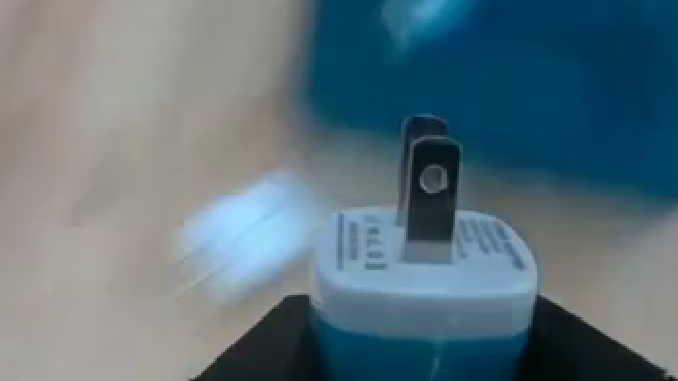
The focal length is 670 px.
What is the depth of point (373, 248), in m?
0.10
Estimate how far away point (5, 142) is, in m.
0.31
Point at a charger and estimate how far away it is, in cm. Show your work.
Pixel: (422, 265)
Edge pixels: (314, 311), (531, 311)
Span in the image = 531 − 314 = 217 px
Real span ≈ 3.0 cm
Distance from the camera = focal length × real span ÷ span in the image = 670 × 3.0 ÷ 217 = 9.3 cm
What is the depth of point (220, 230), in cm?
31.4
